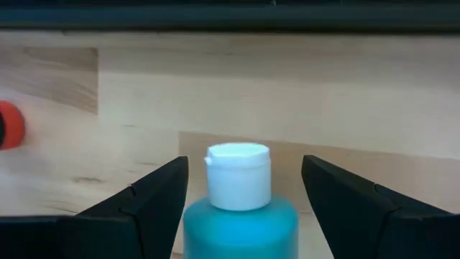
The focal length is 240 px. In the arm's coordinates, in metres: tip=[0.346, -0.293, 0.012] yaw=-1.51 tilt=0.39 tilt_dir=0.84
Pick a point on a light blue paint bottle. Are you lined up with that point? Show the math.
Light blue paint bottle: at (239, 208)
Where the gripper would land: (251, 167)
Offset right in the picture ≈ -0.001 m
Offset up in the picture ≈ -0.013 m
Picture right, in the arm's axes = (cos(yaw), sin(yaw)) = (cos(-1.51), sin(-1.51)) = (0.061, -0.998)
Picture up, in the arm's axes = (-sin(yaw), cos(yaw)) = (0.998, 0.061)
Move = offset right · picture right + offset up · picture up = -0.001 · (0.061, -0.998) + (-0.013) · (0.998, 0.061) = (-0.013, 0.000) m
Goal = tip + move = (0.346, -0.293) + (-0.013, 0.000) = (0.333, -0.293) m
Length of the move = √((-0.013)² + 0.000²) = 0.013 m
Lined up (within 0.02 m)? 0.013 < 0.02, so yes
